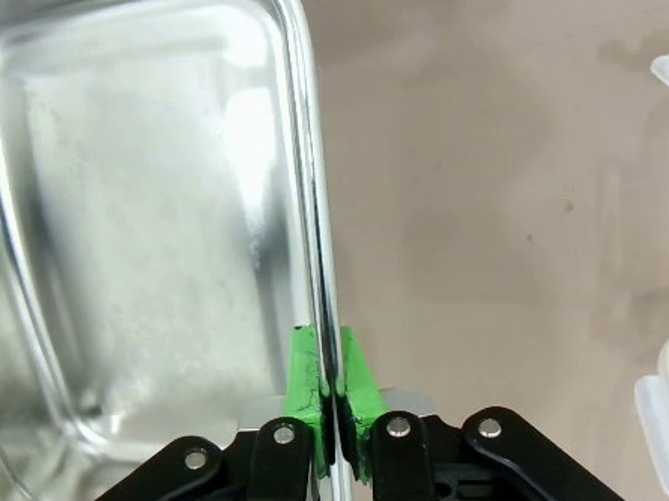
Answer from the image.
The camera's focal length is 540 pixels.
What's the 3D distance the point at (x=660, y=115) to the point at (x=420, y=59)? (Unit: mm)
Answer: 135 mm
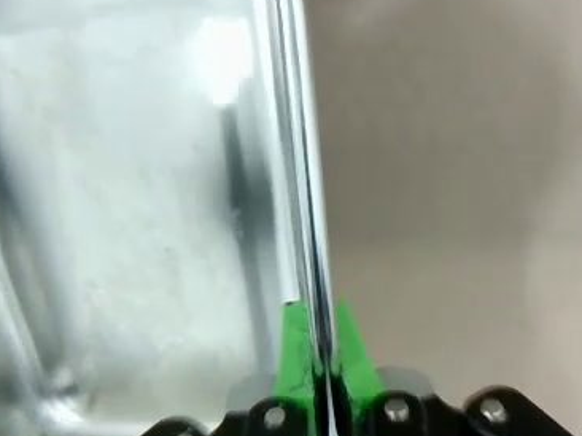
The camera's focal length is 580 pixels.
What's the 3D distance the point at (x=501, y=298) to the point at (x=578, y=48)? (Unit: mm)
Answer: 85 mm
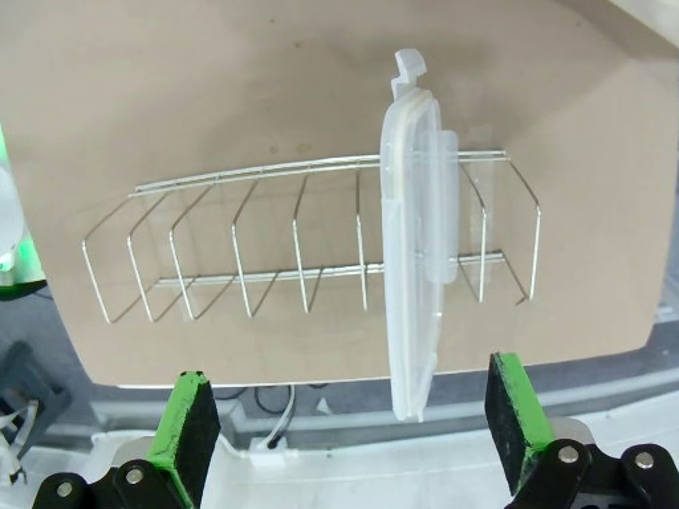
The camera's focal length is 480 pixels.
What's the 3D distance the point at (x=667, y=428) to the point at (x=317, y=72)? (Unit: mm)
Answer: 1697 mm
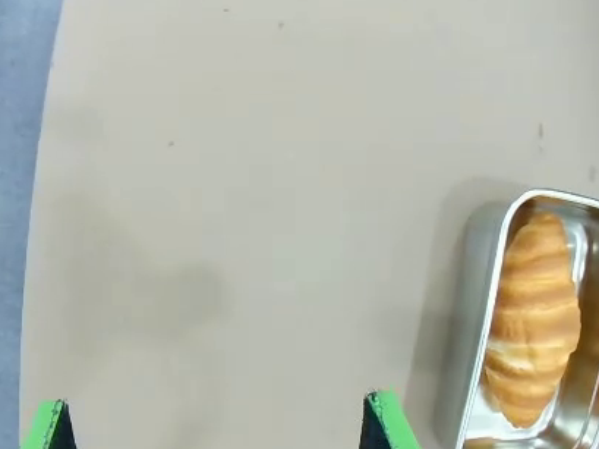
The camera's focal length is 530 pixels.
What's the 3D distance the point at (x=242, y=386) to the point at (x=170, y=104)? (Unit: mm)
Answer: 173 mm
